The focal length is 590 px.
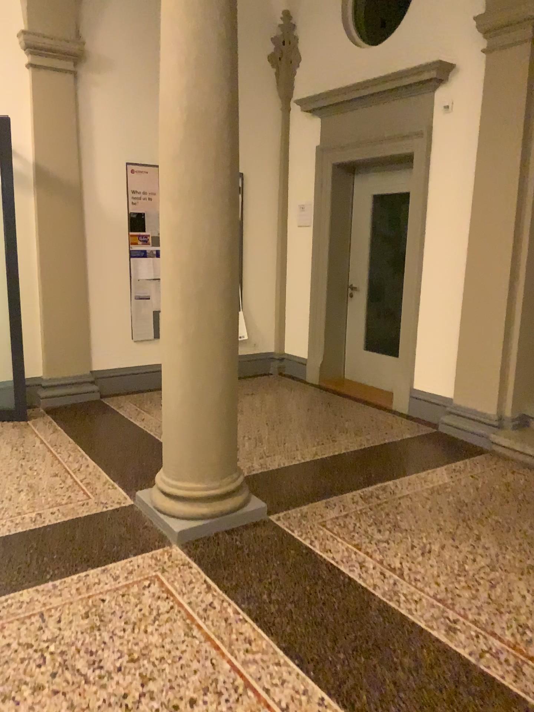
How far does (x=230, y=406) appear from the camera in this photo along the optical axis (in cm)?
312

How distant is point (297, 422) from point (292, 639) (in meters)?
2.54

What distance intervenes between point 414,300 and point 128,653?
3.58m

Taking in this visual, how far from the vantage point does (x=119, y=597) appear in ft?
7.81

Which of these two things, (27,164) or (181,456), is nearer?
(181,456)

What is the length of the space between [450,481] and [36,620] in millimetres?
2430

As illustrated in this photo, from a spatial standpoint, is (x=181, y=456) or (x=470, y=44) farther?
(x=470, y=44)

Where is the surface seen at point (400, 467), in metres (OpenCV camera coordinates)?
(0.87, 0.77, 3.82)

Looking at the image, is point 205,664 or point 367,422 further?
point 367,422

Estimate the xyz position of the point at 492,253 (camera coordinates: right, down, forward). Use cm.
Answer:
(160, -67, 418)

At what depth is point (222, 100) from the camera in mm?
2770

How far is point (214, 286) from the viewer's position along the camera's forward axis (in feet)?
9.38

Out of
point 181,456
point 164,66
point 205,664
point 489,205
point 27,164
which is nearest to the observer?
point 205,664

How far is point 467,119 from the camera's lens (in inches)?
171

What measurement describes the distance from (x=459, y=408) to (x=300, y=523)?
2034mm

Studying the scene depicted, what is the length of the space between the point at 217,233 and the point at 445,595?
1889 millimetres

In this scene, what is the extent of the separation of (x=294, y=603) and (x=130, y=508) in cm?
112

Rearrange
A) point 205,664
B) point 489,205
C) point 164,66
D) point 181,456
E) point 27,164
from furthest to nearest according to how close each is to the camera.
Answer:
point 27,164, point 489,205, point 181,456, point 164,66, point 205,664

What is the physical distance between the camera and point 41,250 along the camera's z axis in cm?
485

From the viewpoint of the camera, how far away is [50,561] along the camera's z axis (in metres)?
2.64

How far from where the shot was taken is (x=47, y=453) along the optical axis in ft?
12.8

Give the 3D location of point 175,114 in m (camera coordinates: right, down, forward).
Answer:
(-0.41, -1.05, 2.65)

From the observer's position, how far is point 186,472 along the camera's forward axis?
299 centimetres
